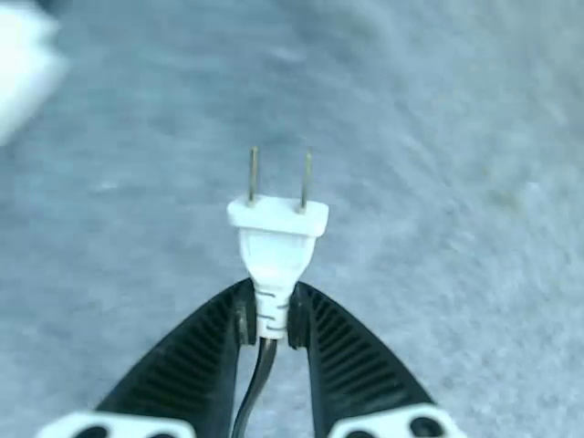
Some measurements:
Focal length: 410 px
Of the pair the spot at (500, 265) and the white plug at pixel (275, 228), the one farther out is the spot at (500, 265).
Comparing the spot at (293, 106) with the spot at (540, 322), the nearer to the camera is the spot at (293, 106).
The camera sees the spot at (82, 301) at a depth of 16.4 cm.
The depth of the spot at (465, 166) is 16.4 cm.
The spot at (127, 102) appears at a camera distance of 14.6 cm.
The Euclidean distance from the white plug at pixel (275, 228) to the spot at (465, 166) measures 9.1 cm.
